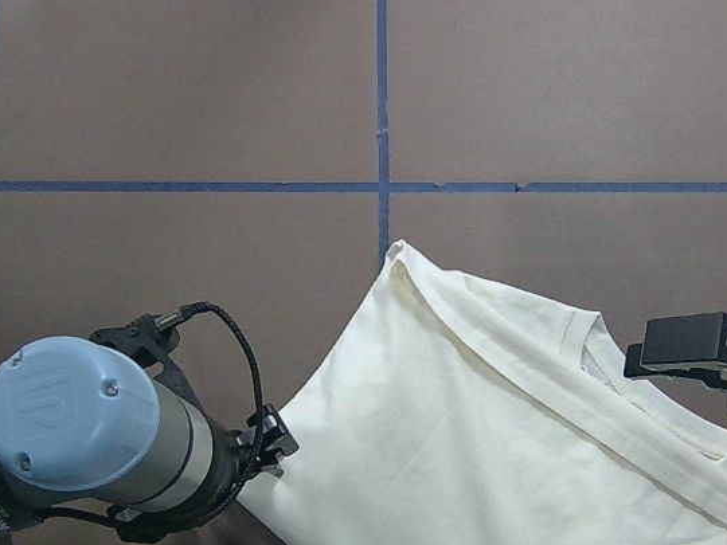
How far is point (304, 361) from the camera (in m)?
0.84
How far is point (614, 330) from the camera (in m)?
0.85
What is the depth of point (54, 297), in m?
0.86
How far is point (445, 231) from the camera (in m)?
0.89
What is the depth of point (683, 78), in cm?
94.0
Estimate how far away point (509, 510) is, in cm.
78.0
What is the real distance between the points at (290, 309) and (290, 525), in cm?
19.8
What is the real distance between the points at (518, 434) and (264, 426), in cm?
23.8
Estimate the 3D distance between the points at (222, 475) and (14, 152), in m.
0.46
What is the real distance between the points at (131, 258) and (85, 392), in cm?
42.4
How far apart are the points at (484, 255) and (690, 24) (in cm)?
34.1
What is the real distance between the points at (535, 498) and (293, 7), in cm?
55.3
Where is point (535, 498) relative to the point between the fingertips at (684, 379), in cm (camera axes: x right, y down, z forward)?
-7.2, 11.5, 17.8
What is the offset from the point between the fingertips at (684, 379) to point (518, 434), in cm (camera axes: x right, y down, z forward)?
-8.4, 6.4, 19.9
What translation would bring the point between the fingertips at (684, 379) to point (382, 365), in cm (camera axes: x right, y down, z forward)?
-20.1, 0.5, 19.1
